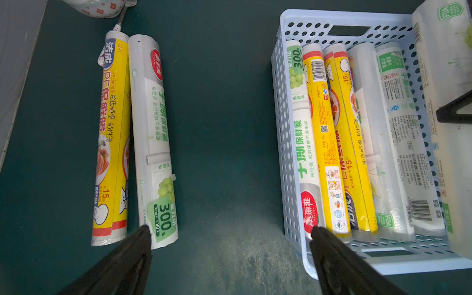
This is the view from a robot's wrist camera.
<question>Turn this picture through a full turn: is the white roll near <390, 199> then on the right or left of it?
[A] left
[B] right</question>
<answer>B</answer>
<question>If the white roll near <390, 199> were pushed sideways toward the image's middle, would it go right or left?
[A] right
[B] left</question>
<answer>B</answer>
